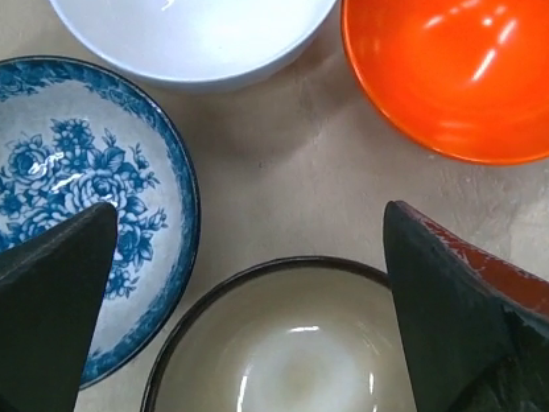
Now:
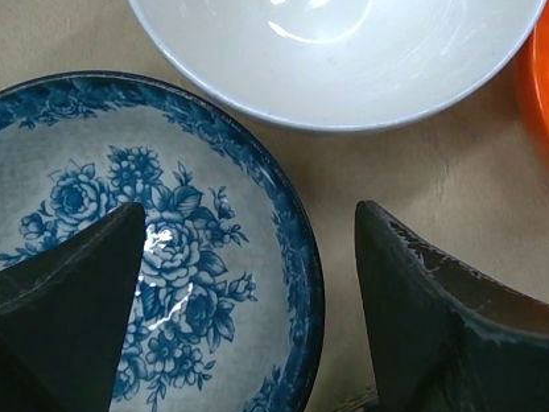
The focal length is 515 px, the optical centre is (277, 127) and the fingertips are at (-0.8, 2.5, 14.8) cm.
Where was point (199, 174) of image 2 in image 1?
[121, 136]
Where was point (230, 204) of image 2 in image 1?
[145, 157]
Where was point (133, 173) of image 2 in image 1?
[72, 141]
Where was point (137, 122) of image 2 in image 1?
[69, 95]
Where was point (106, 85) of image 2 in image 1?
[40, 65]
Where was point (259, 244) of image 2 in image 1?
[166, 184]
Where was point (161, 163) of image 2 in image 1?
[92, 130]
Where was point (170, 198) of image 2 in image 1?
[102, 158]
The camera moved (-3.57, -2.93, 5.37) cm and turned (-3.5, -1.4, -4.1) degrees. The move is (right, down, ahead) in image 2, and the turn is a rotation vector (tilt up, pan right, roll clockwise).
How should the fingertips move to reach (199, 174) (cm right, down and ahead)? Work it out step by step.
In image 1: (121, 136)
Lens distortion: small
With the camera's turn undone = (121, 136) rotated by (3.5, 1.4, 4.1) degrees = (135, 94)
Disparity in y = 94 − 174 = -80 px
Pixels from centre = 94 − 127 = -33 px
Depth = (focal length × move down − pixels from centre × move ahead) ÷ disparity = (515 × (-2.93) − (-33) × 5.37) ÷ (-80) = (-1508.95 − (-177.21)) ÷ (-80) = -1331.74 ÷ (-80) = 16.6 cm
Right of the camera = (x − centre x) × depth ÷ focal length = (199 − 277) × 16.6 ÷ 515 = -2.5 cm
Down from the camera = (y − centre y) × depth ÷ focal length = (174 − 127) × 16.6 ÷ 515 = 1.5 cm
Offset = (right, down, depth) − fingertips = (-2.5, 1.5, 16.6) − (-0.8, 2.5, 14.8) = (-1.7, -1.0, 1.8) cm
Is that point where the fingertips would close? no
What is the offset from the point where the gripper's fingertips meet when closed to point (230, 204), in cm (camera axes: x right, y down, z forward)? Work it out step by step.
In image 1: (145, 157)
Lens distortion: small
With the camera's turn undone = (145, 157) rotated by (3.5, 1.4, 4.1) degrees = (158, 116)
Disparity in y = 116 − 204 = -88 px
Pixels from centre = 116 − 127 = -11 px
Depth = (focal length × move down − pixels from centre × move ahead) ÷ disparity = (515 × (-2.93) − (-11) × 5.37) ÷ (-88) = (-1508.95 − (-59.07)) ÷ (-88) = -1449.88 ÷ (-88) = 16.5 cm
Right of the camera = (x − centre x) × depth ÷ focal length = (230 − 277) × 16.5 ÷ 515 = -1.5 cm
Down from the camera = (y − centre y) × depth ÷ focal length = (204 − 127) × 16.5 ÷ 515 = 2.5 cm
Offset = (right, down, depth) − fingertips = (-1.5, 2.5, 16.5) − (-0.8, 2.5, 14.8) = (-0.7, 0.0, 1.7) cm
Is that point where the fingertips would close? maybe
